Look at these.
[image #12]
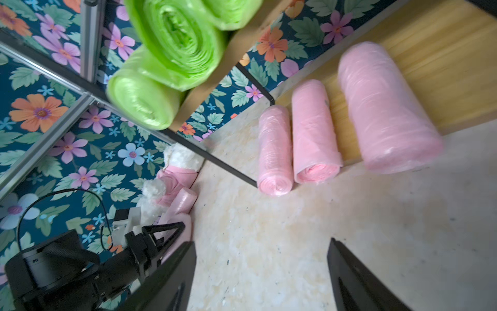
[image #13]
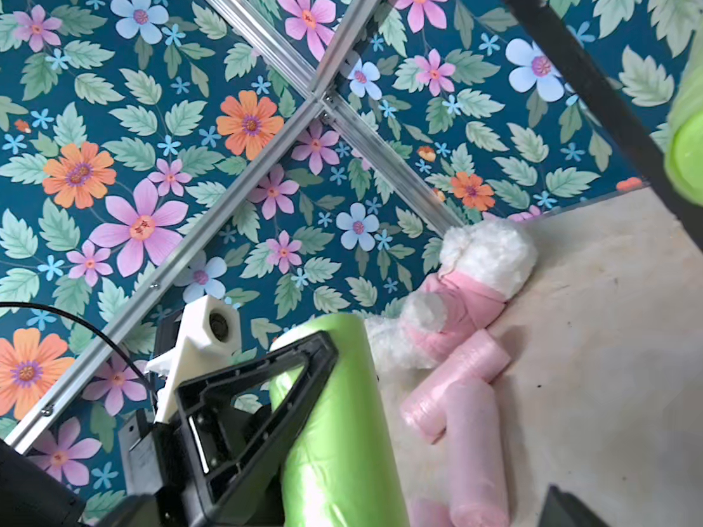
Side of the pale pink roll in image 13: right.
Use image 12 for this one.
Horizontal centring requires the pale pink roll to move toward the left.
